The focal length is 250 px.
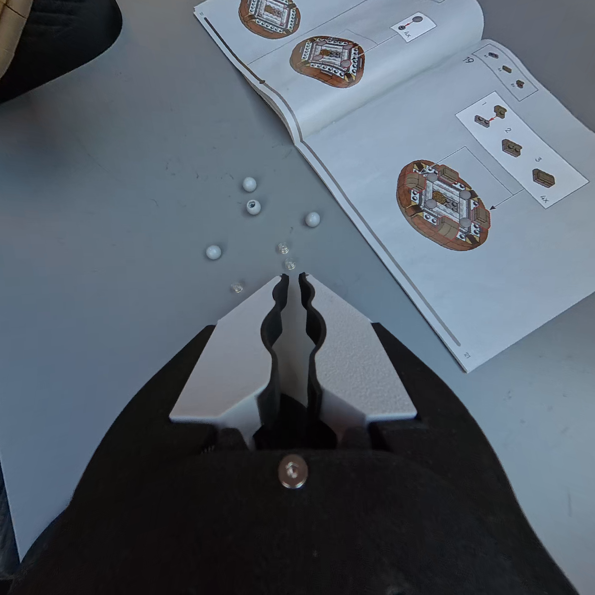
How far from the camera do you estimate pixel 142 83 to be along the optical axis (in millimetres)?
222

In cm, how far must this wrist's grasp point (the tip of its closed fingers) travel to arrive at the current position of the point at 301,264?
2.0

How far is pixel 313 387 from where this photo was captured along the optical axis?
0.240 ft

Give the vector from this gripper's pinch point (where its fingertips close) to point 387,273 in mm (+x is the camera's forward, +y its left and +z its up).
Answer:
(12, -61, 3)

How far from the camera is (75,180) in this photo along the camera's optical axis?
203 mm

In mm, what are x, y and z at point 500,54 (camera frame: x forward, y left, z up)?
(192, -156, 187)

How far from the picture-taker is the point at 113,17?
0.233 meters

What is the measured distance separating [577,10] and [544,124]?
118 millimetres

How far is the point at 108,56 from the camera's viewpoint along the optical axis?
0.764 feet

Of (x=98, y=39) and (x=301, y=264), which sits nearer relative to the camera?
(x=301, y=264)

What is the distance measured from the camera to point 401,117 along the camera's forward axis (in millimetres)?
190

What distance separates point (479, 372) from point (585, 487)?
0.232 feet

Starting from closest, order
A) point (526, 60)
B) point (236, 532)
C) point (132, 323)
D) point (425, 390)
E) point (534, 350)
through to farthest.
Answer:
point (236, 532) → point (425, 390) → point (534, 350) → point (132, 323) → point (526, 60)

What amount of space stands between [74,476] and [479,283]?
0.903 feet

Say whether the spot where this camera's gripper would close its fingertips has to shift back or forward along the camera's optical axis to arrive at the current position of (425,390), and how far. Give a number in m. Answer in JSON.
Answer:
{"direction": "back", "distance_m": 0.083}

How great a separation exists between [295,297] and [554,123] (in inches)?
8.79

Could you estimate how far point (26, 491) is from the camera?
0.495ft

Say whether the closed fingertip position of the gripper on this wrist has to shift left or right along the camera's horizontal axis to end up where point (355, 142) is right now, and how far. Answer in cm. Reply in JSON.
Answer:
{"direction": "right", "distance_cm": 4.5}

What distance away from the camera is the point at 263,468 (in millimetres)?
51

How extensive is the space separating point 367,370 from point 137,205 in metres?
0.208

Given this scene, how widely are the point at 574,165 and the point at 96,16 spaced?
40.5cm

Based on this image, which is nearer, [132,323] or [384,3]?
[132,323]

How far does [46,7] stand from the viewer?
22.6cm

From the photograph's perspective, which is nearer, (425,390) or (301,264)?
(425,390)

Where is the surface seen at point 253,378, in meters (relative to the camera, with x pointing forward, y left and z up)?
(0.074, 0.013, -0.024)

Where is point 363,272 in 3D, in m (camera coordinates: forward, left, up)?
(0.166, -0.044, 0.017)

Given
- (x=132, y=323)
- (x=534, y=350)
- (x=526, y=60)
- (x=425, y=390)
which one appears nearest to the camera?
(x=425, y=390)
